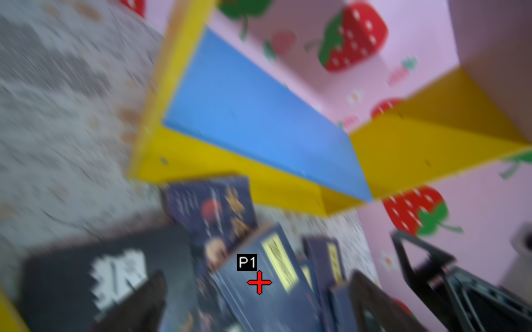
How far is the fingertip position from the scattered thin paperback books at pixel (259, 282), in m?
0.230 m.
